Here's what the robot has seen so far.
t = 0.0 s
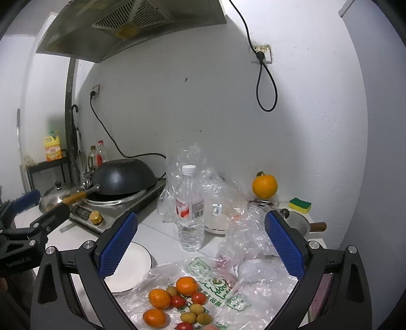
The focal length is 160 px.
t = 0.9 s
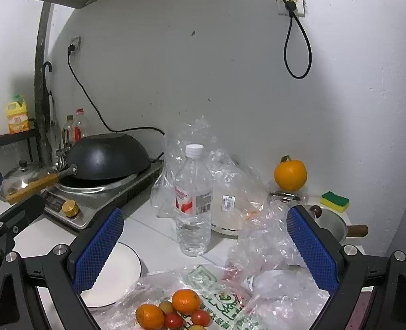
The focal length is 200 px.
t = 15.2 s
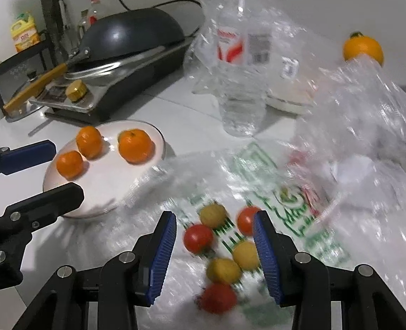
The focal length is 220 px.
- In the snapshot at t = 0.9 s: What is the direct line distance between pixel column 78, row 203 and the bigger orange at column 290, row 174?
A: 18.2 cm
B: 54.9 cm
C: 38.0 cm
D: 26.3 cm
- B
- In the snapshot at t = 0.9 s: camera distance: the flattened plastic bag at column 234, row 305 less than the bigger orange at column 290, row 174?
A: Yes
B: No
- A
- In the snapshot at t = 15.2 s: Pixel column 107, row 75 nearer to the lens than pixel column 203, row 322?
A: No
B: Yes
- A
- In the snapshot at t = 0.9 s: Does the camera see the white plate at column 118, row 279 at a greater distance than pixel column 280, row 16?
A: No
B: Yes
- A
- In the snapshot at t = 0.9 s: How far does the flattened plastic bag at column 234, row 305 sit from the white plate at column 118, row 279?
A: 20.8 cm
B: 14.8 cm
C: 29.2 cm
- A
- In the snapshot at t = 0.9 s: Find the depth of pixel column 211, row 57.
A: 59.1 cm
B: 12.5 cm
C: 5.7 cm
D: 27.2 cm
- A
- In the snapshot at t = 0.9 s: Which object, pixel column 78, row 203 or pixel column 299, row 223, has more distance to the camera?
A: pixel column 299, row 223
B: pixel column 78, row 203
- B
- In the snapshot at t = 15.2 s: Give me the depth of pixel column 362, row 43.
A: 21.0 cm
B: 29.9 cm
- B
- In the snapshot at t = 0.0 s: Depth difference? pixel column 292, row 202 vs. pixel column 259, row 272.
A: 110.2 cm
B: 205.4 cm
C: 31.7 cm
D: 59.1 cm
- C
